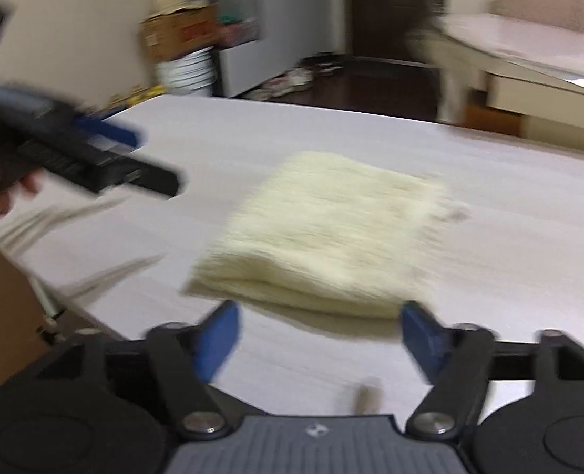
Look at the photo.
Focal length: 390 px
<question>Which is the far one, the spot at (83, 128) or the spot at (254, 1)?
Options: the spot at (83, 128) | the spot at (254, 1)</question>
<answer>the spot at (254, 1)</answer>
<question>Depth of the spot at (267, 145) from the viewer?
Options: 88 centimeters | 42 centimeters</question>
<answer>42 centimeters</answer>
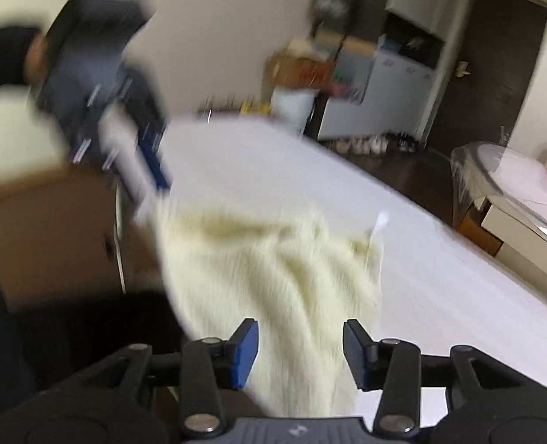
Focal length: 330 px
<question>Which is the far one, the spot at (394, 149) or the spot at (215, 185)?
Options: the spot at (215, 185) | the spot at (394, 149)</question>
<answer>the spot at (394, 149)</answer>
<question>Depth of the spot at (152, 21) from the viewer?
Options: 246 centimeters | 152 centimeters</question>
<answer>152 centimeters</answer>
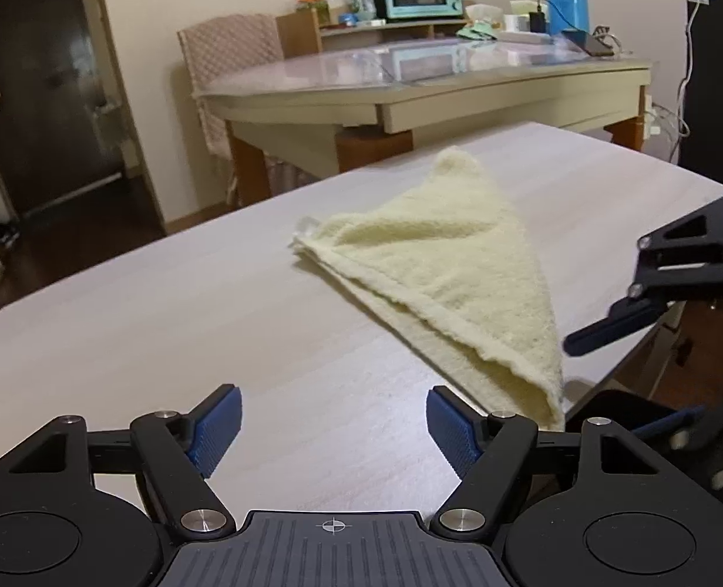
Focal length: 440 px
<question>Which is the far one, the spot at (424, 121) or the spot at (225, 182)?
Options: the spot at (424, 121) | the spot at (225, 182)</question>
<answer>the spot at (225, 182)</answer>
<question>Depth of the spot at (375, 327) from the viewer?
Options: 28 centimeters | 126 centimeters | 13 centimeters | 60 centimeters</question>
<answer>28 centimeters</answer>
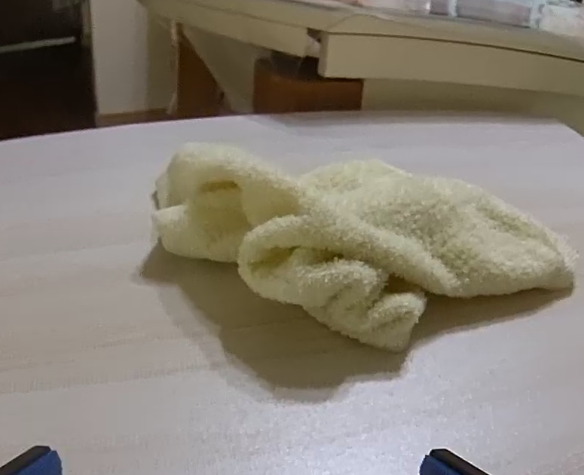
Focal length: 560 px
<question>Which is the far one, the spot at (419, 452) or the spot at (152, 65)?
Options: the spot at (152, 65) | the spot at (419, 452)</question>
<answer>the spot at (152, 65)</answer>
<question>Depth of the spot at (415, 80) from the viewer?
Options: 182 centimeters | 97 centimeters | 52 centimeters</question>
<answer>52 centimeters</answer>
